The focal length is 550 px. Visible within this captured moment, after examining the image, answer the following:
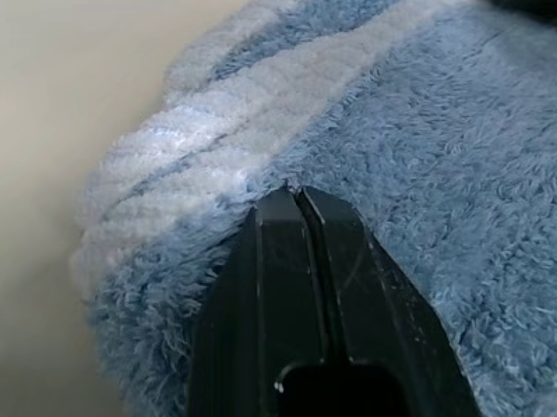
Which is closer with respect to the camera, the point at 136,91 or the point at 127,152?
the point at 127,152

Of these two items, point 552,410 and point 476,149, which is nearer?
point 552,410

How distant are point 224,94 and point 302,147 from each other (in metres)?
0.02

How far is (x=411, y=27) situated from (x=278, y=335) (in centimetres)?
10.7

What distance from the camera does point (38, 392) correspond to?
0.08m

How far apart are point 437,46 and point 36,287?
0.11 m

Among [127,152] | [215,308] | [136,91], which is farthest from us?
[136,91]

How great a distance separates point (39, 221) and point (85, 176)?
0.01 m

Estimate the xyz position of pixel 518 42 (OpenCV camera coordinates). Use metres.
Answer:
(0.061, -0.043, 0.141)

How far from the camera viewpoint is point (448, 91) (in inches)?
5.10

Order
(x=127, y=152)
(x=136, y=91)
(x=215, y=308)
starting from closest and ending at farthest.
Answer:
(x=215, y=308) < (x=127, y=152) < (x=136, y=91)

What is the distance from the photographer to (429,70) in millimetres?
134

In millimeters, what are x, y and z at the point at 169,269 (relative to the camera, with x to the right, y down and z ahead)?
(-17, 9, 85)

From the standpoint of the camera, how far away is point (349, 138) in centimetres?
11.5

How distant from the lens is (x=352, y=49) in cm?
13.4

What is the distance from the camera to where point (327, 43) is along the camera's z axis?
5.32 inches

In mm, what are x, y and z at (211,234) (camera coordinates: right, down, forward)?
(-11, 4, 89)

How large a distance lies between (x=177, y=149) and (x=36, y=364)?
0.04 metres

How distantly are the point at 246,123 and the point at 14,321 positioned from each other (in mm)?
58

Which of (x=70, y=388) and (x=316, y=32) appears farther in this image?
(x=316, y=32)

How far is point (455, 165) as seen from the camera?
113mm

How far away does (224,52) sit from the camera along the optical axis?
0.13m

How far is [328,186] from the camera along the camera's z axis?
10.5 cm
